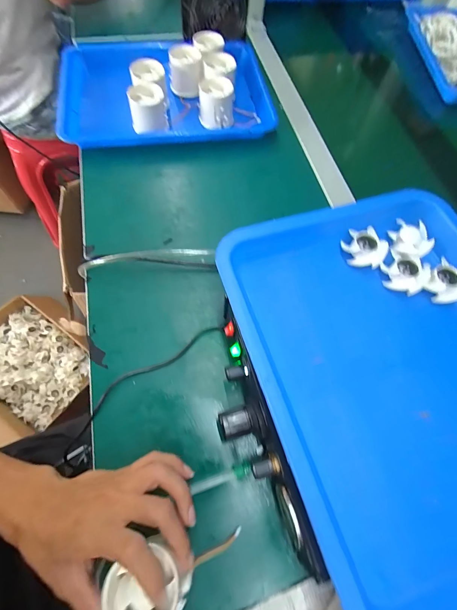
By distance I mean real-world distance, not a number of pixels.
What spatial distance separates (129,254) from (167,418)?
185mm

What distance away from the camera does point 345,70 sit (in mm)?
1154

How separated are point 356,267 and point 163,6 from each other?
83.8cm

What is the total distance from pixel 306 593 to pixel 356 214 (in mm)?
351

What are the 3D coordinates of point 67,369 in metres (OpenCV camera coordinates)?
(-0.521, 0.210, 0.976)

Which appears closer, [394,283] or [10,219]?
[394,283]

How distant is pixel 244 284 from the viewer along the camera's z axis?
0.298 m

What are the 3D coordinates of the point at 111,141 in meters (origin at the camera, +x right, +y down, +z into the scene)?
(-0.181, -0.251, 0.464)

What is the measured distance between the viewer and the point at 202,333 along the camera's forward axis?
34.9 cm

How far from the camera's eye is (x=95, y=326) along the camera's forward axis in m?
0.346

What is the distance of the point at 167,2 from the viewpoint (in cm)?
70.9

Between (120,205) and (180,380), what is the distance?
262mm

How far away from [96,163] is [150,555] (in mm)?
489

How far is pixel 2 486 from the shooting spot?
0.839 feet

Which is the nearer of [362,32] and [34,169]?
[362,32]

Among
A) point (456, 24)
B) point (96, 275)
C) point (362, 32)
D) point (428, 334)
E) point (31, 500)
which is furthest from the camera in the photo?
point (362, 32)

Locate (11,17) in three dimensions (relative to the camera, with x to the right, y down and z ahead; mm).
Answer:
(-485, -642, 675)

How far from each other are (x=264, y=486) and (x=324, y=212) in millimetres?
277

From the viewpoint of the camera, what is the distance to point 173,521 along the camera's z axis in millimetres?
232

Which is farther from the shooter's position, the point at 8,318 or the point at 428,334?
the point at 8,318

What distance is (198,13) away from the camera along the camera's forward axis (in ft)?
1.713

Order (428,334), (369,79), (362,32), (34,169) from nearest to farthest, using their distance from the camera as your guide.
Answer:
(428,334), (362,32), (34,169), (369,79)

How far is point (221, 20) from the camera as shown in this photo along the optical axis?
1.808 ft
